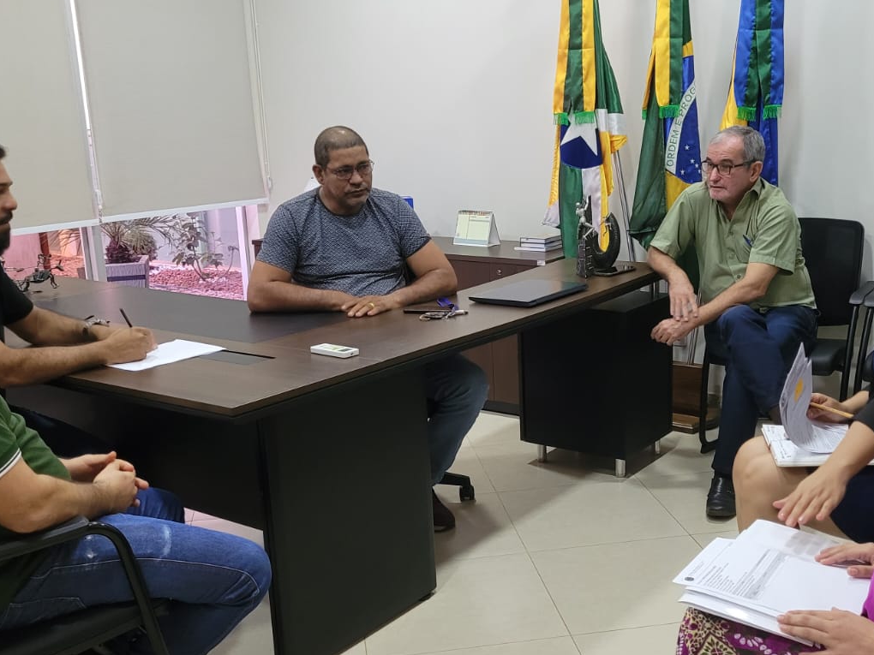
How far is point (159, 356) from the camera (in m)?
2.398
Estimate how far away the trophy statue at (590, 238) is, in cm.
337.9
